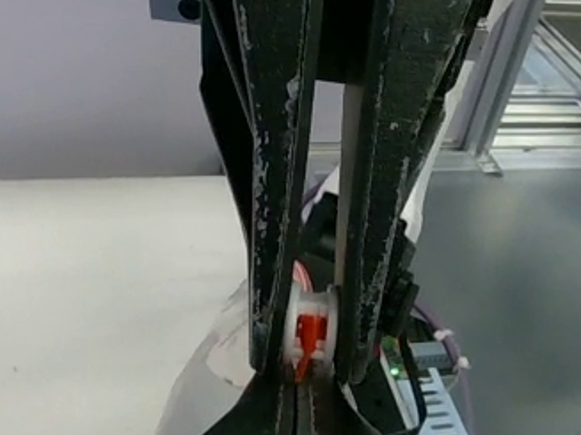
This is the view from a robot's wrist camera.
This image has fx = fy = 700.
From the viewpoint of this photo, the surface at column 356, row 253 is 11.9 cm away.
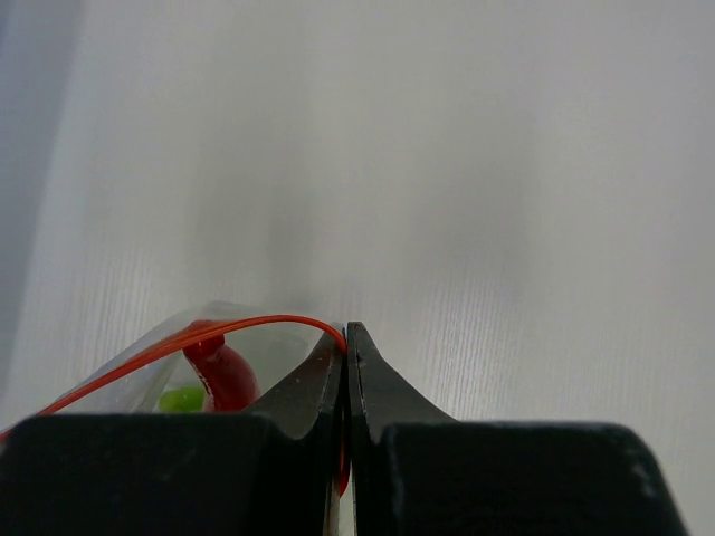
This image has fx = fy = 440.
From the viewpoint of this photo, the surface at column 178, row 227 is 32.5 cm away.
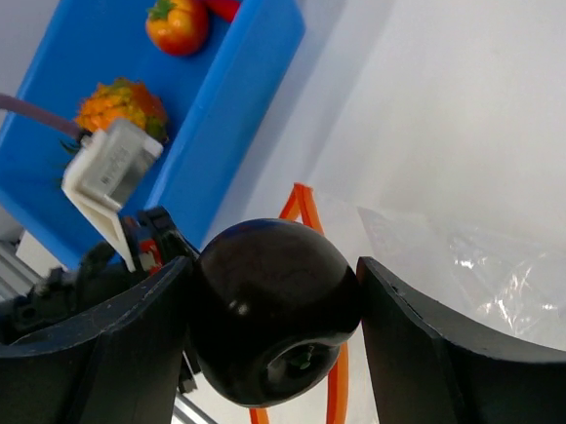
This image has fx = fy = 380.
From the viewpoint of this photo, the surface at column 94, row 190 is 18.2 cm away.
